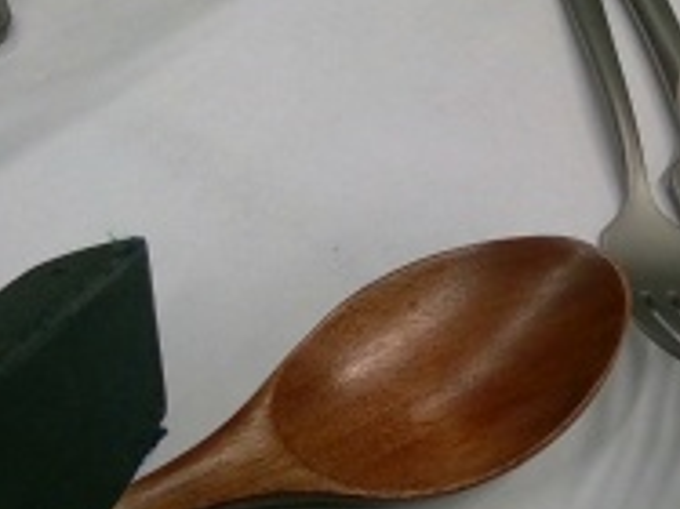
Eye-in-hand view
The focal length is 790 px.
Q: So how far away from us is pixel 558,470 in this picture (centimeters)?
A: 13.6cm.
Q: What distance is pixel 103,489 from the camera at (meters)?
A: 0.080m.
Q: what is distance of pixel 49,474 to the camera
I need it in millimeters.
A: 72mm.
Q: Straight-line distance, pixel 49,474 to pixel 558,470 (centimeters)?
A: 9.1cm.
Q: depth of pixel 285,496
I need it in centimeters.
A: 12.5cm.
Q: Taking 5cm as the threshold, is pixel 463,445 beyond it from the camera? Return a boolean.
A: True
